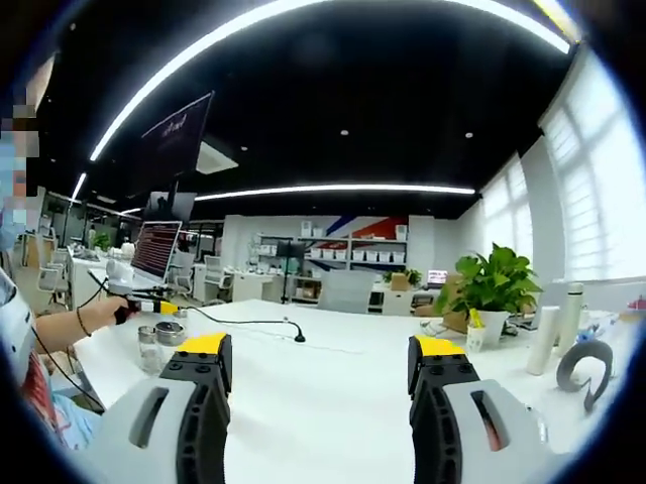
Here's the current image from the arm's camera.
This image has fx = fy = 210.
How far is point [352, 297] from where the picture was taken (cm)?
160.4
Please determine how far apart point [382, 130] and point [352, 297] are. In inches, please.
80.4
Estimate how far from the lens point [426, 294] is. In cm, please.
268.5
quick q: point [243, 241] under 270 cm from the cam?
no
